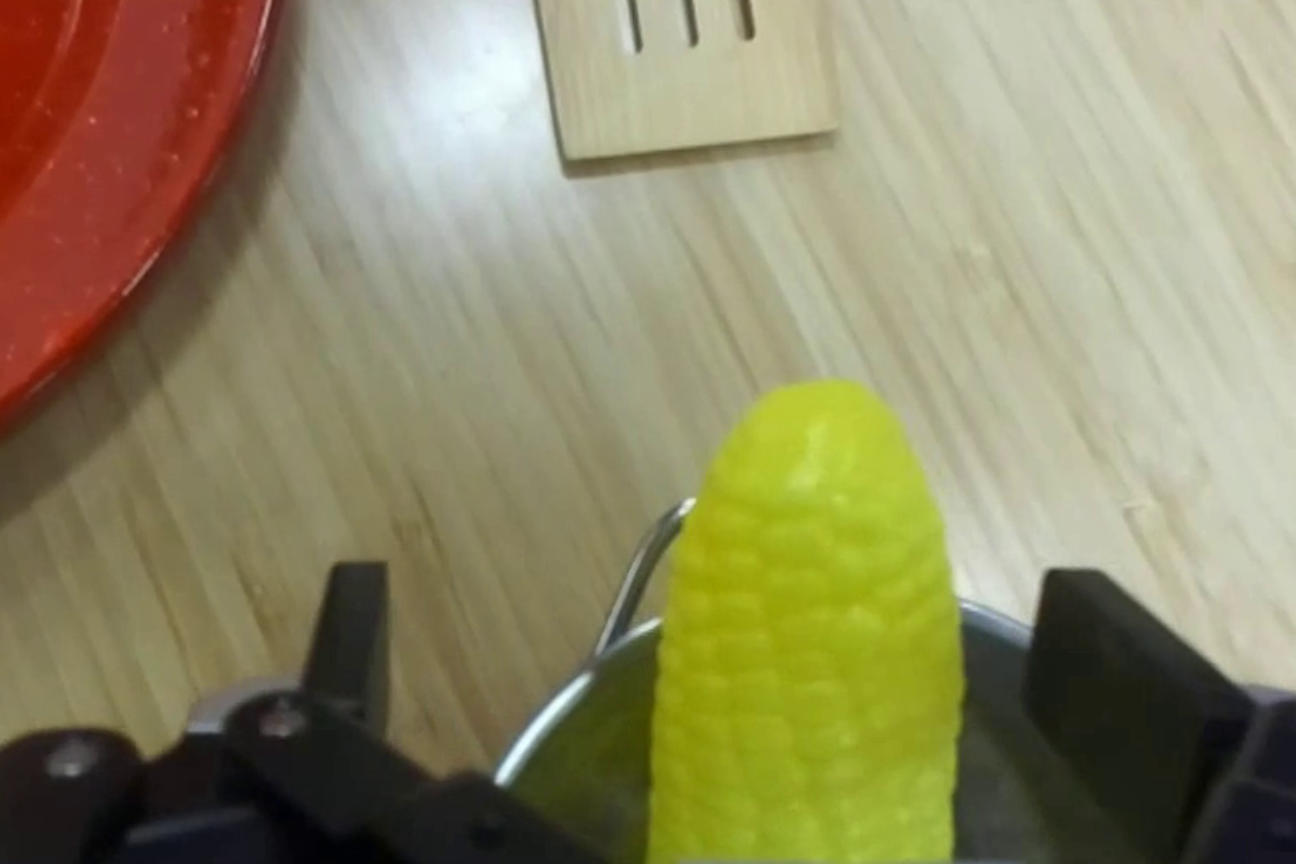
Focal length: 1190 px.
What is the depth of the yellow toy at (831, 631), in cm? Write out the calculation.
Real span: about 3.7 cm
Edges: (663, 622), (960, 638)
Span in the image = sqrt((960 - 663)^2 + (638 - 622)^2) = 297 px
Depth = focal length * real span / span in the image = 1190 * 3.7 / 297 = 14.8 cm
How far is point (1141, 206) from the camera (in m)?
0.246
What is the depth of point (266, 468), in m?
0.237
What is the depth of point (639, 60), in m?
0.246
